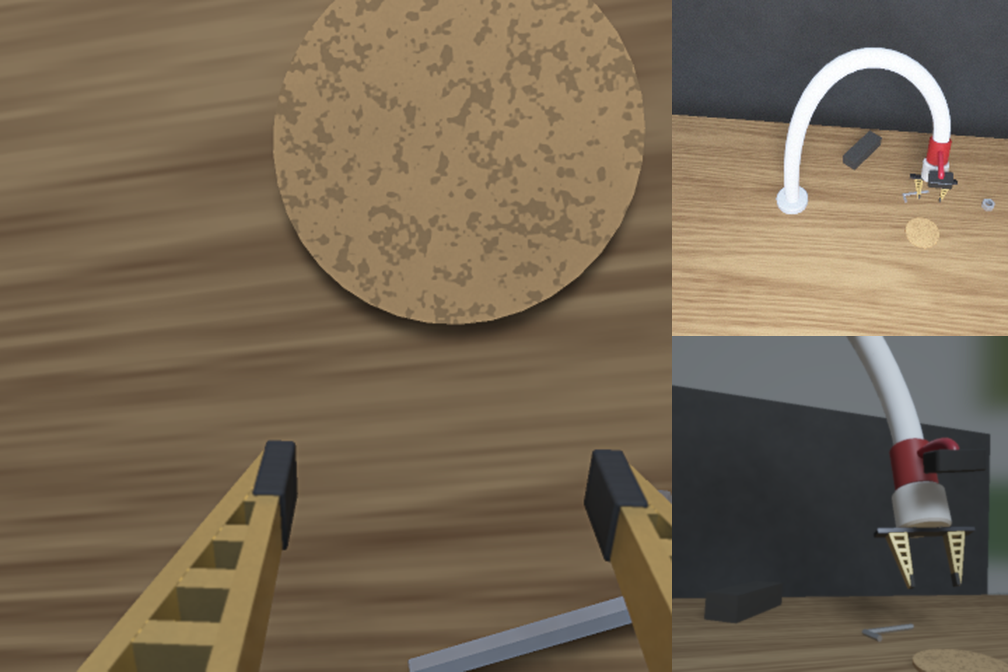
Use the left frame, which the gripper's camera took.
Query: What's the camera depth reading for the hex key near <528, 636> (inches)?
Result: 7.5
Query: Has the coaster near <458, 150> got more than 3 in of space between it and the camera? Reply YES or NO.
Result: YES.
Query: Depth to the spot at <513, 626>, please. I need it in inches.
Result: 7.7
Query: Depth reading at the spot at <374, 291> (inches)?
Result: 7.4
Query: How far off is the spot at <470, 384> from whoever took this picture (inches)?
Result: 7.5
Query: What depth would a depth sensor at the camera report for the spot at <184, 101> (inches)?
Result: 7.7
